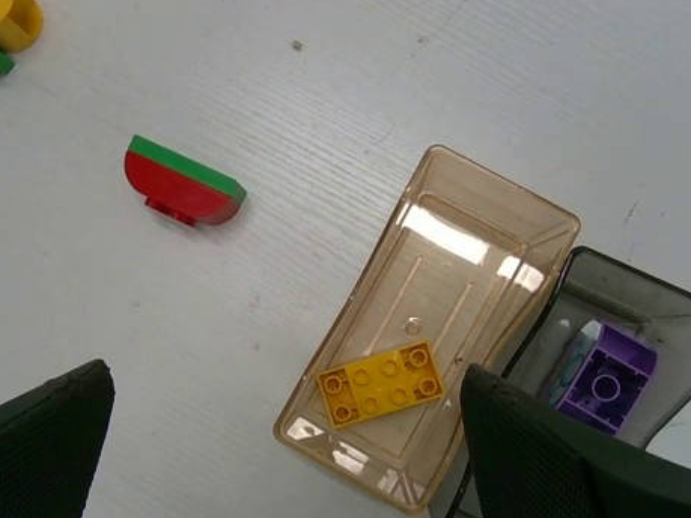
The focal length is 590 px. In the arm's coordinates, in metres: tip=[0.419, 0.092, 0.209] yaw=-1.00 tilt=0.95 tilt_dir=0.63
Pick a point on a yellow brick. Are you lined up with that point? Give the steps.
Yellow brick: at (381, 383)
Where the gripper would land if lowered vertically: (324, 359)
Error right in the image ~ 0.032 m
Error up in the image ~ -0.012 m
Image right, in the arm's axes = (cos(yaw), sin(yaw)) = (cos(-1.00), sin(-1.00)) = (0.540, -0.841)
Image up, in the arm's axes = (-sin(yaw), cos(yaw)) = (0.841, 0.540)
Move = error right * image right + error up * image up = 0.032 * (0.540, -0.841) + (-0.012) * (0.841, 0.540) = (0.007, -0.033) m
New position = tip + move = (0.419, 0.092) + (0.007, -0.033) = (0.426, 0.059) m
Length of the move = sqrt(0.007**2 + (-0.033)**2) = 0.034 m
Lined up (within 0.02 m)? 0.034 >= 0.02, so no
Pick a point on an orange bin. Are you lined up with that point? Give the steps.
Orange bin: at (467, 250)
Where the gripper would land if lowered vertically: (324, 359)
Error right in the image ~ 0.082 m
Error up in the image ~ 0.063 m
Image right, in the arm's axes = (cos(yaw), sin(yaw)) = (cos(-1.00), sin(-1.00)) = (0.540, -0.841)
Image up, in the arm's axes = (-sin(yaw), cos(yaw)) = (0.841, 0.540)
Move = error right * image right + error up * image up = 0.082 * (0.540, -0.841) + 0.063 * (0.841, 0.540) = (0.097, -0.035) m
New position = tip + move = (0.419, 0.092) + (0.097, -0.035) = (0.516, 0.057) m
Length of the move = sqrt(0.097**2 + (-0.035)**2) = 0.103 m
Lined up (within 0.02 m)? 0.103 >= 0.02, so no
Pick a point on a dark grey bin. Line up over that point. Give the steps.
Dark grey bin: at (678, 318)
Where the gripper would land if lowered vertically: (324, 359)
Error right in the image ~ 0.184 m
Error up in the image ~ 0.023 m
Image right, in the arm's axes = (cos(yaw), sin(yaw)) = (cos(-1.00), sin(-1.00)) = (0.540, -0.841)
Image up, in the arm's axes = (-sin(yaw), cos(yaw)) = (0.841, 0.540)
Move = error right * image right + error up * image up = 0.184 * (0.540, -0.841) + 0.023 * (0.841, 0.540) = (0.119, -0.142) m
New position = tip + move = (0.419, 0.092) + (0.119, -0.142) = (0.538, -0.050) m
Length of the move = sqrt(0.119**2 + (-0.142)**2) = 0.185 m
Lined up before the move (within 0.02 m)? 0.185 >= 0.02, so no
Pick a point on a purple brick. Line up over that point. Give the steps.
Purple brick: at (610, 378)
Where the gripper would land if lowered vertically: (324, 359)
Error right in the image ~ 0.144 m
Error up in the image ~ -0.007 m
Image right, in the arm's axes = (cos(yaw), sin(yaw)) = (cos(-1.00), sin(-1.00)) = (0.540, -0.841)
Image up, in the arm's axes = (-sin(yaw), cos(yaw)) = (0.841, 0.540)
Move = error right * image right + error up * image up = 0.144 * (0.540, -0.841) + (-0.007) * (0.841, 0.540) = (0.072, -0.125) m
New position = tip + move = (0.419, 0.092) + (0.072, -0.125) = (0.491, -0.033) m
Length of the move = sqrt(0.072**2 + (-0.125)**2) = 0.144 m
Lined up before the move (within 0.02 m)? 0.144 >= 0.02, so no
